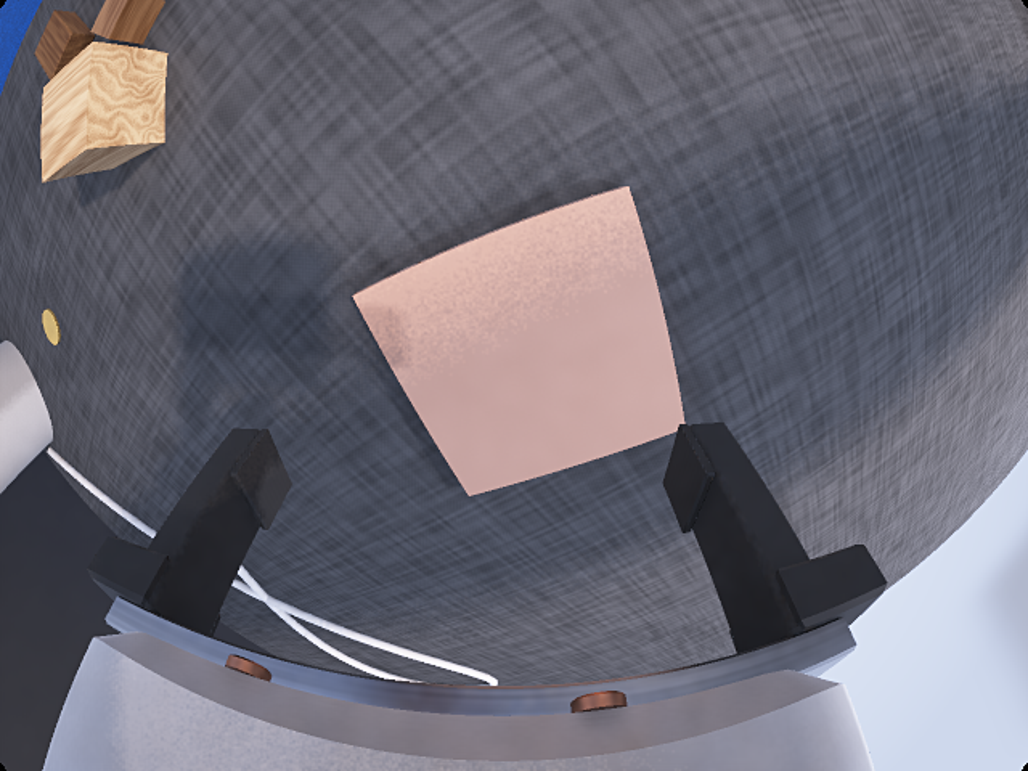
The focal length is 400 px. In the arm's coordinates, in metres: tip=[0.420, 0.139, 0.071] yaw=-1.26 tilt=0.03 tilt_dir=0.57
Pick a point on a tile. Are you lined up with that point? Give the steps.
Tile: pixel (534, 342)
Spot straight below the gripper: (479, 369)
Error right in the picture ≈ 0.016 m
Error up in the picture ≈ 0.008 m
Picture right, in the arm's axes = (cos(yaw), sin(yaw)) = (cos(-1.26), sin(-1.26)) = (0.306, -0.952)
Picture up, in the arm's axes = (-sin(yaw), cos(yaw)) = (0.952, 0.306)
Move = error right × picture right + error up × picture up = 0.016 × (0.306, -0.952) + 0.008 × (0.952, 0.306) = (0.013, -0.013) m
Target = tip + move = (0.420, 0.139) + (0.013, -0.013) = (0.433, 0.126) m
Length of the move = √(0.013² + (-0.013)²) = 0.018 m
Lined up (within 0.02 m)? 0.018 < 0.02, so yes
